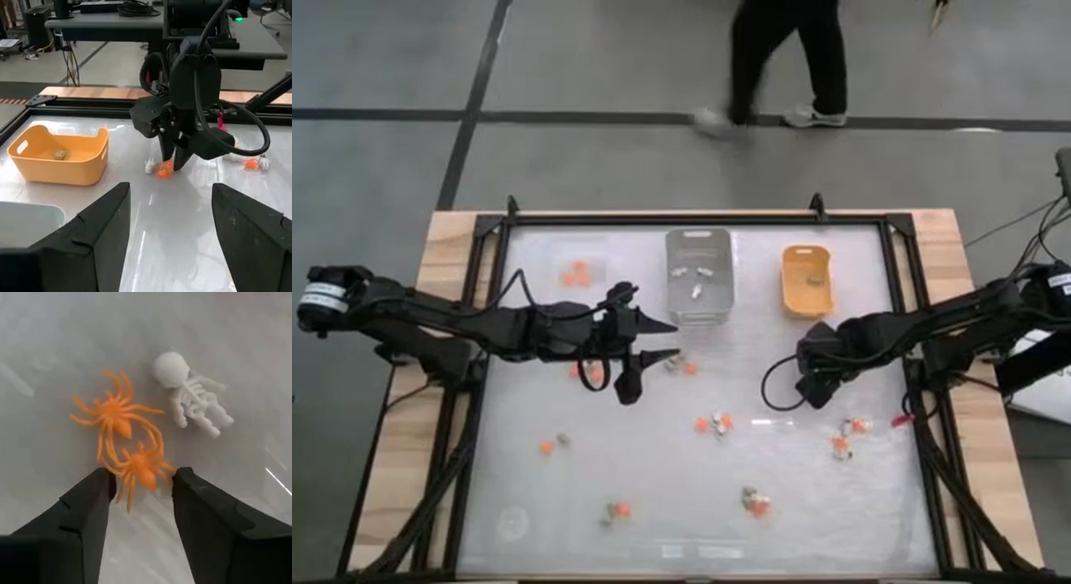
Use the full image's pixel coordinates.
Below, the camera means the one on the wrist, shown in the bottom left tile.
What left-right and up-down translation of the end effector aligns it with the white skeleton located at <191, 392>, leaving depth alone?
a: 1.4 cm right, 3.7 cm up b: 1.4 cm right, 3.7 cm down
a: 1.4 cm right, 3.7 cm up
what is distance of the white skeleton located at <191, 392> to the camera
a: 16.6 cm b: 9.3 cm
b: 9.3 cm
